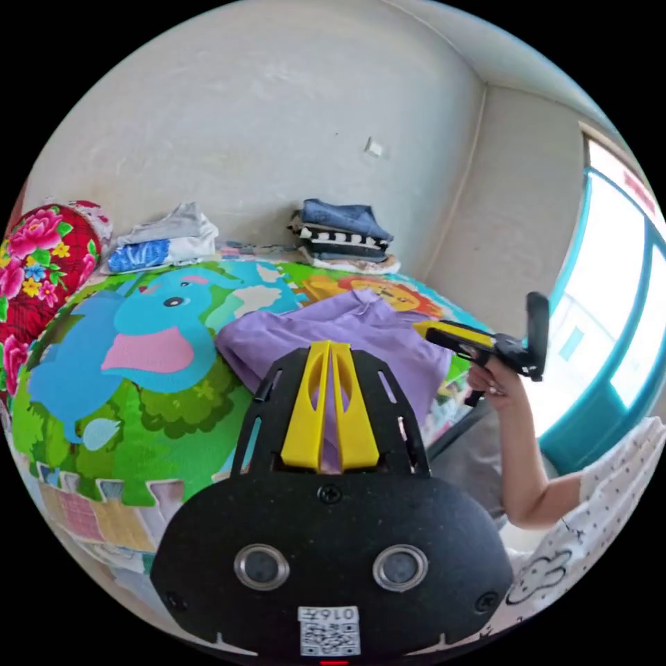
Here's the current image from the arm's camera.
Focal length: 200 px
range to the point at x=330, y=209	85 cm
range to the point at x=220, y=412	22 cm
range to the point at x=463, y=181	136 cm
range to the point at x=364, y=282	82 cm
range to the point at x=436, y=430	34 cm
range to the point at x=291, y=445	6 cm
